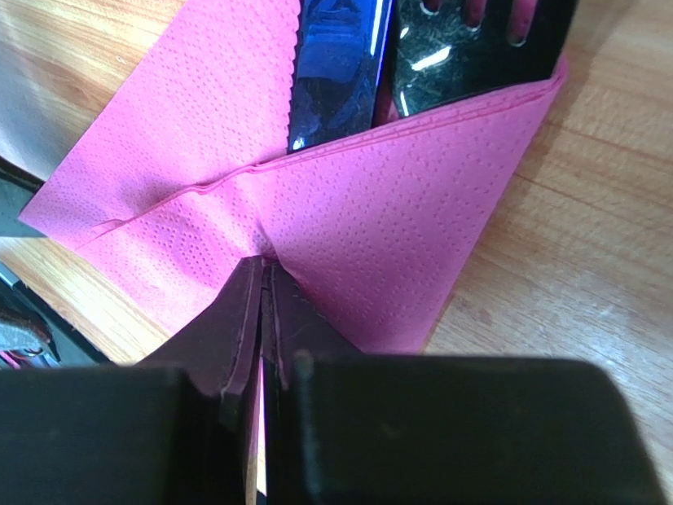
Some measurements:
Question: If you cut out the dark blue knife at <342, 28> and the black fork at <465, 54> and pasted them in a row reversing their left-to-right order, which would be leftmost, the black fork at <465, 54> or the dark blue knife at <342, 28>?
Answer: the black fork

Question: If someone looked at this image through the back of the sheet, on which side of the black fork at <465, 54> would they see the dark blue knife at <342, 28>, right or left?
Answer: right

